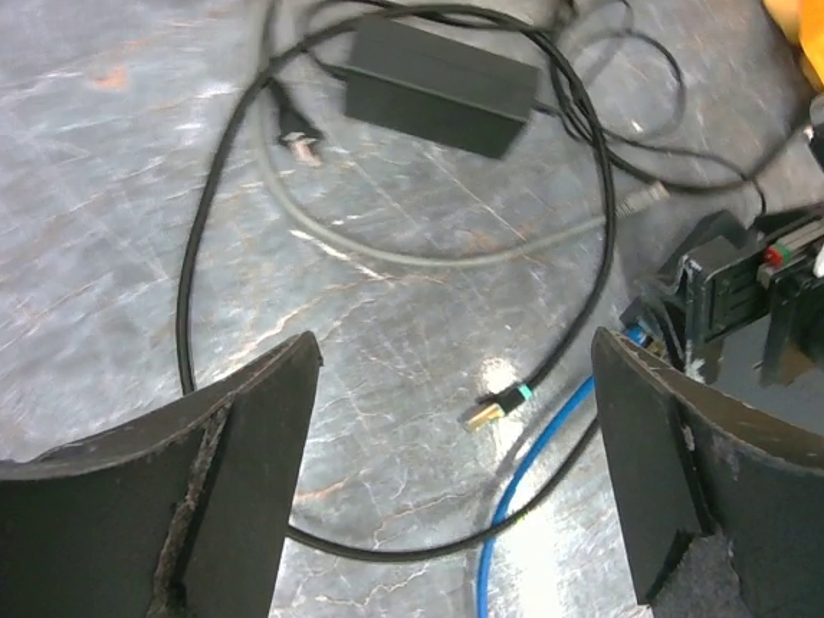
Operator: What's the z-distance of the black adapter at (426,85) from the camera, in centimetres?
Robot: Around 29.8 cm.
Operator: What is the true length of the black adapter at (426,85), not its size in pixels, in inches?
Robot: Around 3.9 in.
